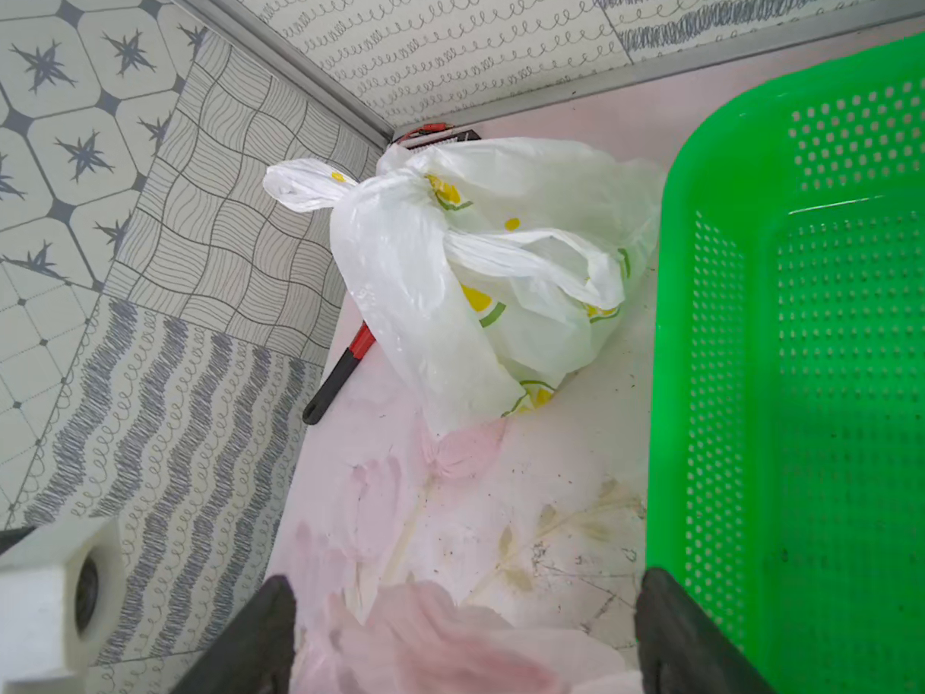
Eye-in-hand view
(1) Quick check: fingertips to the white bag seen at column 493, row 242, along the approach axis, how far (centimeters)?
Solution: About 22.8 cm.
(2) Would a move to the left bring the gripper in line with the white bag seen at column 493, row 242?
Solution: No.
